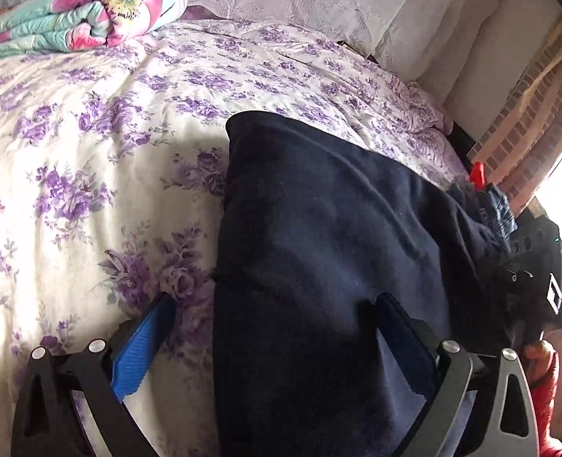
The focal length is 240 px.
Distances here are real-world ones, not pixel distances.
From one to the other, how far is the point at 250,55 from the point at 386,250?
0.548 meters

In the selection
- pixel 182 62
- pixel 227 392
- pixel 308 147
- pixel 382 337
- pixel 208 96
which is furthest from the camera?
pixel 182 62

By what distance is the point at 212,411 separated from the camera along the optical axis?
7.7 cm

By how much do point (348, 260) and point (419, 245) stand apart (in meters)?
0.058

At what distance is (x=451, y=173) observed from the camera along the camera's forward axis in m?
0.602

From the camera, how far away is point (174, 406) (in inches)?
2.82

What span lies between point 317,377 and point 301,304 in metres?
0.029

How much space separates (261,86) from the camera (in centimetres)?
33.3

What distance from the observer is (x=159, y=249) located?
111 mm

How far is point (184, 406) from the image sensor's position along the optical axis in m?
0.074

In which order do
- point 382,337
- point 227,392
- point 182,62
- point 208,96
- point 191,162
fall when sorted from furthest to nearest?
point 182,62
point 208,96
point 191,162
point 382,337
point 227,392

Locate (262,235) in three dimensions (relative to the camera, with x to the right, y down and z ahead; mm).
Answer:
(-8, 3, 97)

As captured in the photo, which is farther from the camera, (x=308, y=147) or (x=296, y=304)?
(x=308, y=147)

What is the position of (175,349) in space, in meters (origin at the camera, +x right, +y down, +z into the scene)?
(-0.045, 0.052, 0.088)

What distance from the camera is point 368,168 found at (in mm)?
144

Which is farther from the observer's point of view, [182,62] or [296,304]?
[182,62]

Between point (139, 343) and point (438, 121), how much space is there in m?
0.967

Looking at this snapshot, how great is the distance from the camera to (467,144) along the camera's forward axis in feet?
2.309

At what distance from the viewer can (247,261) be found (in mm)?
93

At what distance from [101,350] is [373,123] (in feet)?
1.870

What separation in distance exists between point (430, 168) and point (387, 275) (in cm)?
54.4

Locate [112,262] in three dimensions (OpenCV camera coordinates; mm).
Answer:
(-79, 16, 94)

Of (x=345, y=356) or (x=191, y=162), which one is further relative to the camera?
(x=191, y=162)
